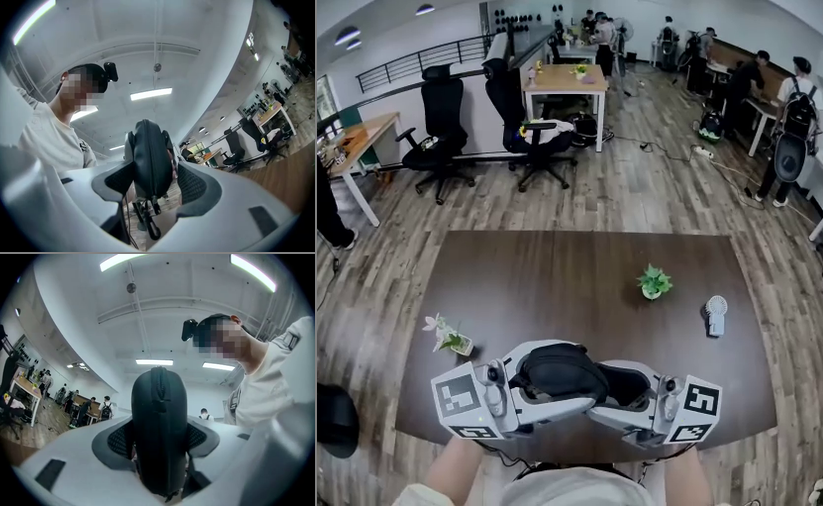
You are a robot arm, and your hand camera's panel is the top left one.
how far away is point 180,101 from the camera in this shot
3.63 meters
how far away is point 182,73 from the camera in this shot
2.43 meters
how far away is point 103,161 from the camera in this shot
4.67 meters
how far away is point 118,60 from the camera in this shot
1.45 meters
how far away is point 208,75 from the camera in this shot
1.80 meters
how far away is point 144,71 from the camera in this shot
2.02 meters
In this picture, how far from the camera is point 116,159?
5.23 meters
Estimate how far point 182,73 lies from point 180,101 in the physical scene.
1.45 meters
